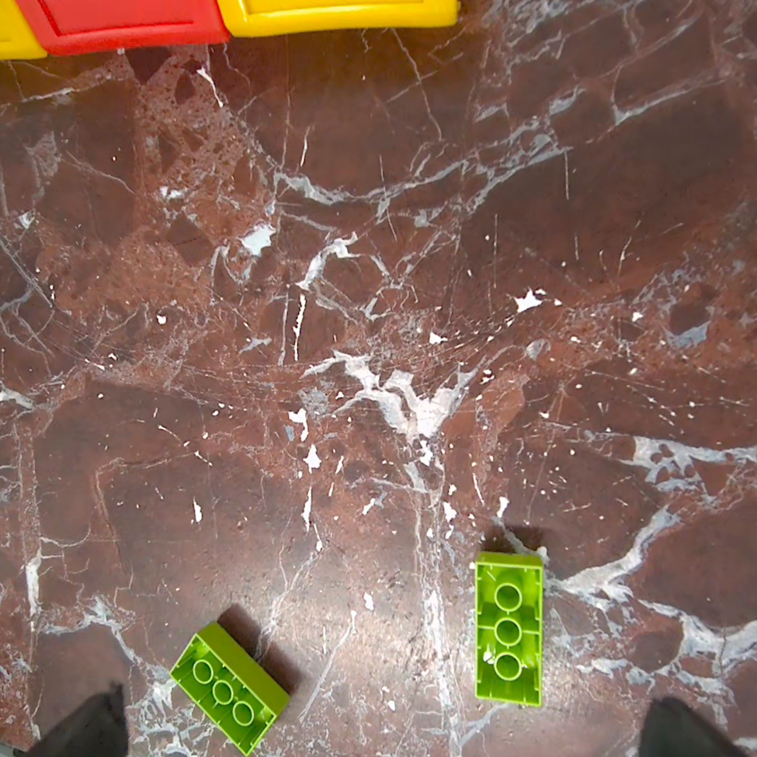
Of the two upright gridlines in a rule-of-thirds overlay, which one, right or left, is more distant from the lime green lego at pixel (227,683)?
right
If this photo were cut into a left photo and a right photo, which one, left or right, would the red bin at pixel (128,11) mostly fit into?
left
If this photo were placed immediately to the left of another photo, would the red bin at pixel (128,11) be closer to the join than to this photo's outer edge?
no
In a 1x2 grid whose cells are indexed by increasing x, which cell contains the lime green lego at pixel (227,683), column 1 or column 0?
column 0
